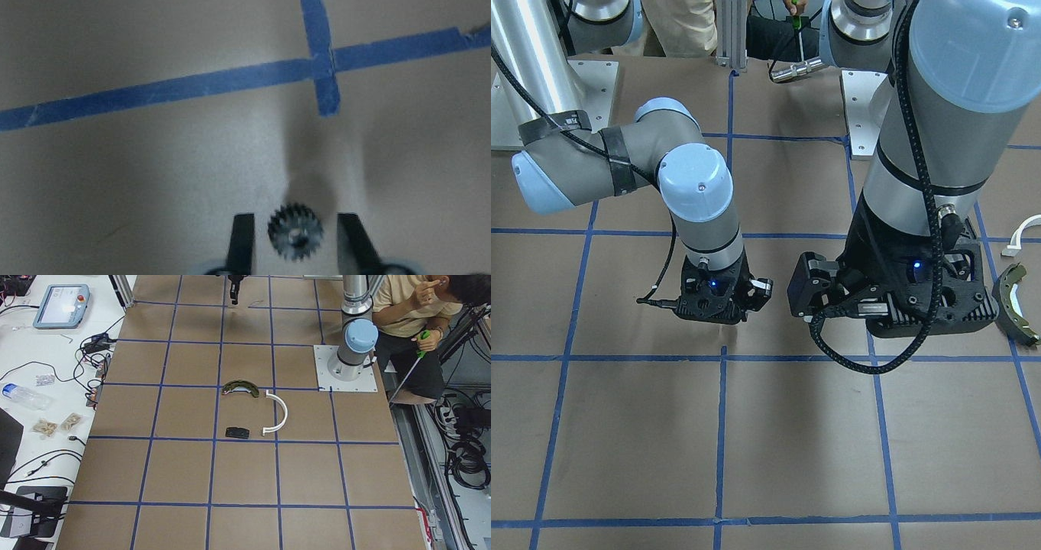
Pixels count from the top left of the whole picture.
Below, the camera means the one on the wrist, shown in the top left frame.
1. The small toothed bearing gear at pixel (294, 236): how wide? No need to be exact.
1 in
